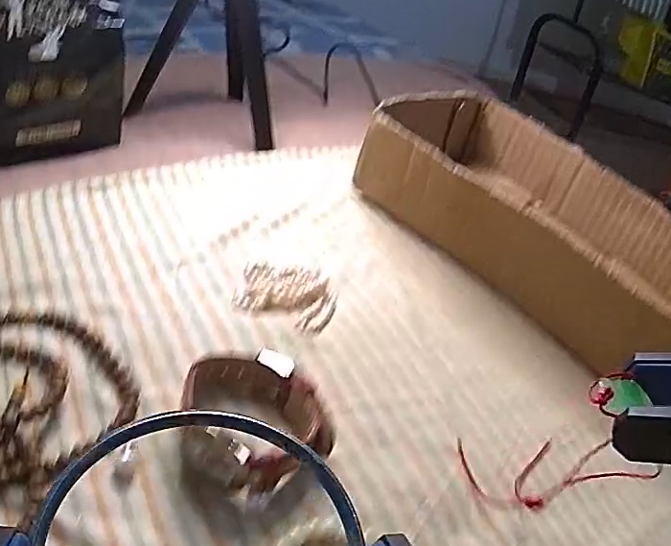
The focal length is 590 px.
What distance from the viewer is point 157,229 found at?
1.078ft

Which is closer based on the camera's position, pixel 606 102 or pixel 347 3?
pixel 347 3

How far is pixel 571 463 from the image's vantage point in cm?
26.8

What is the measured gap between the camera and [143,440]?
8.50 inches

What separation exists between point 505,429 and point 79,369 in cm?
20.2

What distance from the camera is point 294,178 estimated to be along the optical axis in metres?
0.414

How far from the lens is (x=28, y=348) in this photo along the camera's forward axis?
23.0 cm

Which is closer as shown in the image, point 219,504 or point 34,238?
point 219,504

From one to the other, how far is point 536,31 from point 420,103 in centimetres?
183.3

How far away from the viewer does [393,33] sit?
2.020 meters

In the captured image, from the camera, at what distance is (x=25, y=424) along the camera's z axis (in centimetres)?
20.5

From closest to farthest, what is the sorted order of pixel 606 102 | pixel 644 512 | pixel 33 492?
pixel 33 492 < pixel 644 512 < pixel 606 102

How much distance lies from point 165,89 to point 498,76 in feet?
6.902

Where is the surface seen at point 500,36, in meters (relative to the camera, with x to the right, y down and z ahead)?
(0.708, -0.968, 2.222)

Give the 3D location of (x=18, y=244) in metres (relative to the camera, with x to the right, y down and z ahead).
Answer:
(-0.171, -0.021, 0.291)

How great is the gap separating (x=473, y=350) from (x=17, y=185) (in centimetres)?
29.9

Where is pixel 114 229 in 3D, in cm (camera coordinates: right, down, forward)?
(-12.4, -2.7, 32.2)

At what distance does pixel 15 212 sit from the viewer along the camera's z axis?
0.313 metres

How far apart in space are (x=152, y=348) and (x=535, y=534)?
0.191 m

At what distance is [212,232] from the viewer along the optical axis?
1.109 ft

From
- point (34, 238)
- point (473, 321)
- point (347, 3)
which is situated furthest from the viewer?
point (347, 3)

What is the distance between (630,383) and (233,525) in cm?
15.1

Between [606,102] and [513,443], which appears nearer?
[513,443]
